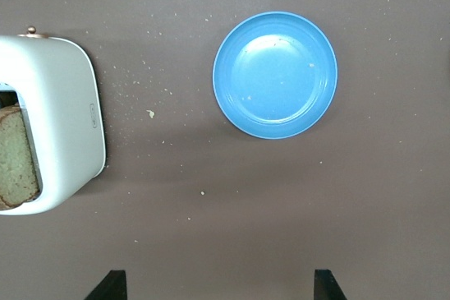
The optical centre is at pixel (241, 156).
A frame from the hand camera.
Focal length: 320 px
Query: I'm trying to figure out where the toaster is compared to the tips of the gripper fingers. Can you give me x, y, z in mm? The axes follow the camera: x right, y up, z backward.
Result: (-221, 160, -203)
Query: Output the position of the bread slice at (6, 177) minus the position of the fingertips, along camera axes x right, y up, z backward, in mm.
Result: (-248, 40, -181)
